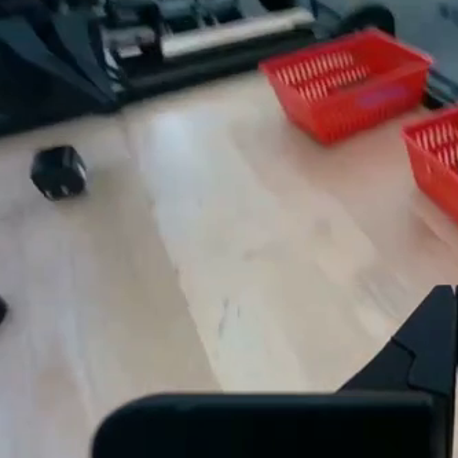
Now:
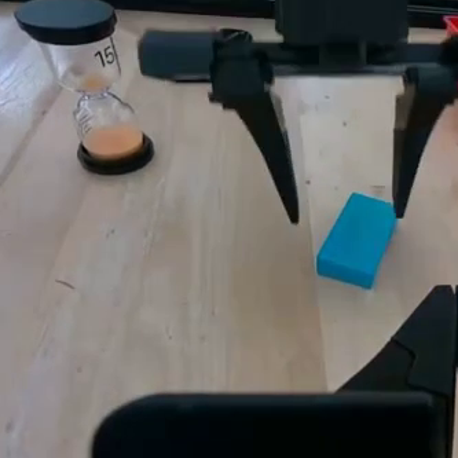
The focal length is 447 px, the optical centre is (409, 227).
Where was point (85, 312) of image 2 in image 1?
out of view
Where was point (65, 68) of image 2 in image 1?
out of view
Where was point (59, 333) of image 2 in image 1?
out of view
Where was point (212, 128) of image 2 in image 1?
[63, 257]
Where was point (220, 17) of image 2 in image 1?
[34, 131]
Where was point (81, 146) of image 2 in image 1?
out of view
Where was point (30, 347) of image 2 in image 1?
out of view
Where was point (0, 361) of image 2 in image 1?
out of view
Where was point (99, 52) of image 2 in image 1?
out of view
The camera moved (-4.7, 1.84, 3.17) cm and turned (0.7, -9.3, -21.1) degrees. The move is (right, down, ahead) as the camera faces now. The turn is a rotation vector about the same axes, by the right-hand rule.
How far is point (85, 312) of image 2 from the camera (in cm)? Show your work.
In image 1: out of view, so can't triangulate
Depth ≈ 22.6 cm
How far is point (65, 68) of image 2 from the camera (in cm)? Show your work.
In image 1: out of view, so can't triangulate
Depth ≈ 25.7 cm
